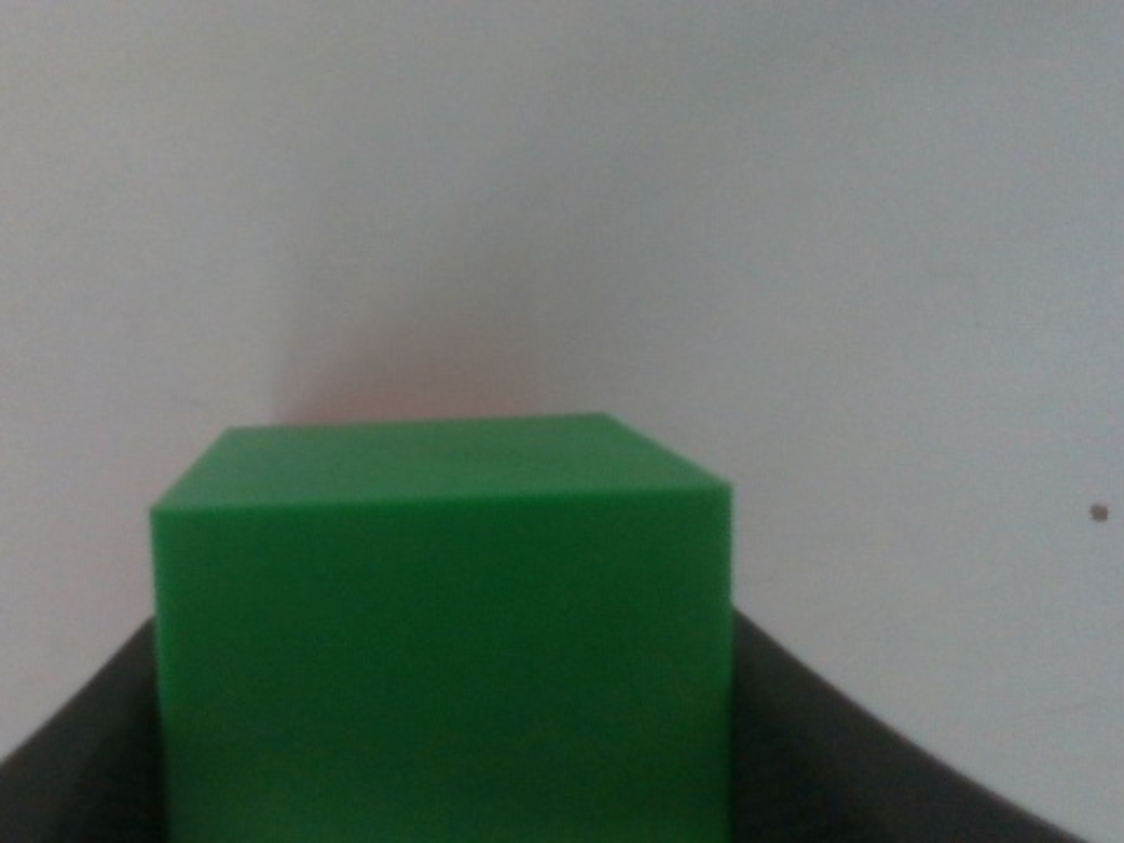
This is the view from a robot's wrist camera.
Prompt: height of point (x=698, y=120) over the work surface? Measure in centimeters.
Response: 0.0 centimeters

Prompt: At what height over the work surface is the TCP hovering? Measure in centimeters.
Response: 7.3 centimeters

